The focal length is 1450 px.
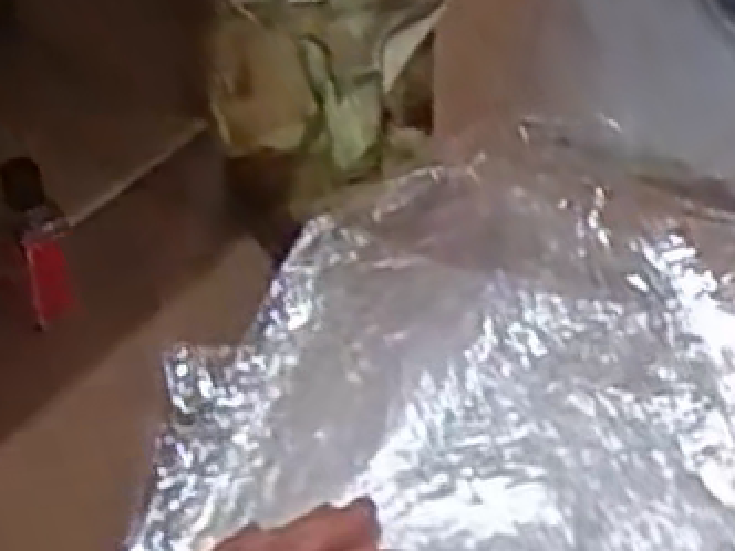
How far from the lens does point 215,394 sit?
63.8cm

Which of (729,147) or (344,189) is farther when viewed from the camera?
(729,147)

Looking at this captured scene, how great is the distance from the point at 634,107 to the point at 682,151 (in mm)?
44

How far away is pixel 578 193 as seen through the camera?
709 millimetres

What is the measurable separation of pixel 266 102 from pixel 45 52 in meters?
0.176

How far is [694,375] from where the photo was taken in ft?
2.096

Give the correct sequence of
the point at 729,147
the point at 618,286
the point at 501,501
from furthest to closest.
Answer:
the point at 729,147
the point at 618,286
the point at 501,501

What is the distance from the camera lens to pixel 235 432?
2.055ft

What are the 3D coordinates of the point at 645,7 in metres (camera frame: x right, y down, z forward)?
(0.166, -0.160, 0.851)

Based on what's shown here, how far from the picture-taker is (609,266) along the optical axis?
689 millimetres

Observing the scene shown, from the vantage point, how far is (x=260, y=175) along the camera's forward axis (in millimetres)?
714

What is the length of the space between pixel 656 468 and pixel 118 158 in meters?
0.321

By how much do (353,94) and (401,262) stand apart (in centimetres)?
8.1

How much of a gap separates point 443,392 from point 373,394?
0.104 ft

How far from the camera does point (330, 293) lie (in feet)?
2.168

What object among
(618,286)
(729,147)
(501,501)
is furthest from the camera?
(729,147)

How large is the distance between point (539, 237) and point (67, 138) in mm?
250

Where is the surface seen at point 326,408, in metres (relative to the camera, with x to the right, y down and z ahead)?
(-0.017, 0.057, 0.628)

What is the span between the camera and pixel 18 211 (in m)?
0.644

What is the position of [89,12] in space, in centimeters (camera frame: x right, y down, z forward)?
(-14.8, -14.1, 78.9)

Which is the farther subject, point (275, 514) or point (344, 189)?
point (344, 189)

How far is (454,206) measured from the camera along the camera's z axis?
2.281ft

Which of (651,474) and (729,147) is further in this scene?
(729,147)
